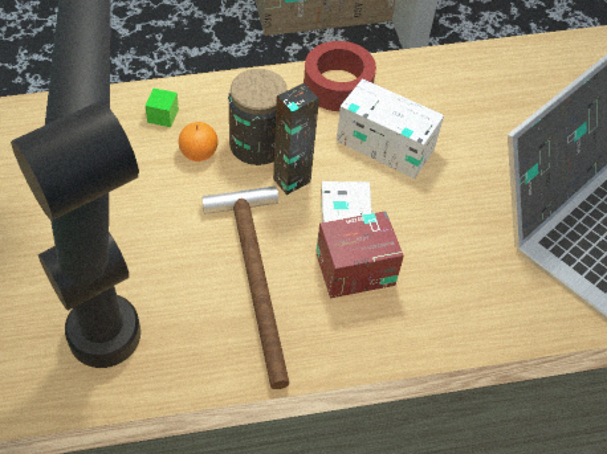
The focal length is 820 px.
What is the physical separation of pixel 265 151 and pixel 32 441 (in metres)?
0.61

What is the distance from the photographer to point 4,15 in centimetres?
253.8

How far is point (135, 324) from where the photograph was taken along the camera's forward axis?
105.5 cm

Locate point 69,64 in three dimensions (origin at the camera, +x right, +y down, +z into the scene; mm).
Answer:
(-213, -148, 728)

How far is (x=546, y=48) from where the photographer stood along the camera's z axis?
1.44 m

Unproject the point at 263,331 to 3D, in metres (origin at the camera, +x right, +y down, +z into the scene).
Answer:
(-0.053, 0.136, 1.074)

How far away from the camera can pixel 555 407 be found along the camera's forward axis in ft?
2.90

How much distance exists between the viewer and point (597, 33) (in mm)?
1467

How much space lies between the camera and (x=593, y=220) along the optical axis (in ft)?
4.00

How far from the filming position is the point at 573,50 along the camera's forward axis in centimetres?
143.9

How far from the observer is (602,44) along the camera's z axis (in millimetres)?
1452

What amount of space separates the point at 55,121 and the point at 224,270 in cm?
52.6

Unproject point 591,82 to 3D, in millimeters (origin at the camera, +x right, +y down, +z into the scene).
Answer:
(392, -198, 1146)

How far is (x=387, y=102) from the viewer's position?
1235 mm
